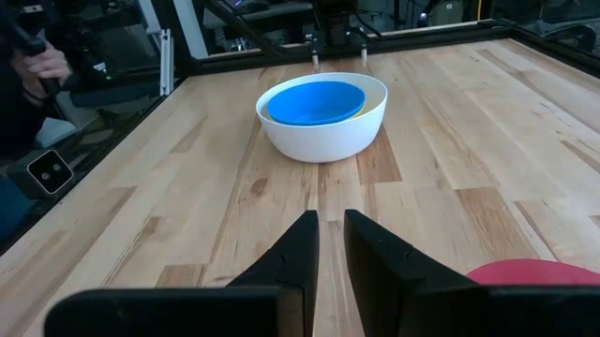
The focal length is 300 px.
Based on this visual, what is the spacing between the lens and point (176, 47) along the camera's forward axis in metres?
0.692

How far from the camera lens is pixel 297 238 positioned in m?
0.080

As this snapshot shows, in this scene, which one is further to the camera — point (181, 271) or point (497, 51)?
point (497, 51)

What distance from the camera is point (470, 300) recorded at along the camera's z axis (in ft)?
0.127

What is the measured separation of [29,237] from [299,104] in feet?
1.119

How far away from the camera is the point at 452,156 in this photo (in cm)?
33.3

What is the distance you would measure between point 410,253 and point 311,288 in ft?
0.081

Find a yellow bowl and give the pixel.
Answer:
(361, 110)

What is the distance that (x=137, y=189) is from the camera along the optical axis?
36.4 cm

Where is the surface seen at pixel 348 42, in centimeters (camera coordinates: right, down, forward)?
(10.1, -28.5, 67.8)

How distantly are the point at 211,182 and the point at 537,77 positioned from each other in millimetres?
508

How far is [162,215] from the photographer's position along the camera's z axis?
1.045ft

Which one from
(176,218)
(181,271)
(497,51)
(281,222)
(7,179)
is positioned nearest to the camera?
(181,271)

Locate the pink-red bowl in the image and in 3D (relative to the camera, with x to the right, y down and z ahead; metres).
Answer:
[534, 271], at (0.130, 0.058, 0.169)

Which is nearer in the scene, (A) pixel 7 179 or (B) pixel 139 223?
(B) pixel 139 223

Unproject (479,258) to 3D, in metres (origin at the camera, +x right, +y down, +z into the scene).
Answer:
(0.133, 0.067, 0.227)

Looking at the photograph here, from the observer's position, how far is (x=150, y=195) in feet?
1.151

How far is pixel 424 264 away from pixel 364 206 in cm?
22.7

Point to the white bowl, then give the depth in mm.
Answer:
[328,136], 316 mm

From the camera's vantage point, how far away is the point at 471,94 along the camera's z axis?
44.9cm
